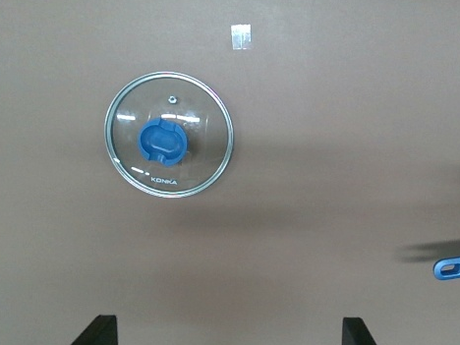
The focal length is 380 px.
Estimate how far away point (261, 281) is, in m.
0.587
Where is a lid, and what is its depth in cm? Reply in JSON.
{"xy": [168, 122], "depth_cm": 47.0}
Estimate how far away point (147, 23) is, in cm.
48.5
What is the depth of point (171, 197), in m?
0.543
